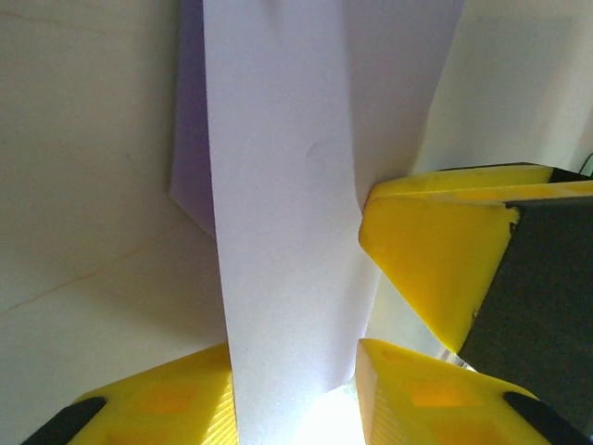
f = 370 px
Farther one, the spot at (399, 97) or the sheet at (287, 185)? In this photo, of the spot at (399, 97) and the sheet at (287, 185), the more distant one is the spot at (399, 97).
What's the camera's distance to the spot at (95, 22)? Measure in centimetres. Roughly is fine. Relative to the camera, the spot at (95, 22) sits at a depth of 6 cm.
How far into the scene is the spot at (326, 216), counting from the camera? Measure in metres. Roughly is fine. In camera coordinates, the spot at (326, 216) has a depth of 0.12 m.
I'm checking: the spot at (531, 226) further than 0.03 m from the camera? yes
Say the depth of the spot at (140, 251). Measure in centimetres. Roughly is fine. The z-distance from the camera to the spot at (140, 251) is 8 cm.
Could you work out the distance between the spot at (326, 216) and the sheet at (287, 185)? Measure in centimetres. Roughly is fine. The sheet at (287, 185) lies at a distance from the spot at (326, 216) of about 2 cm.
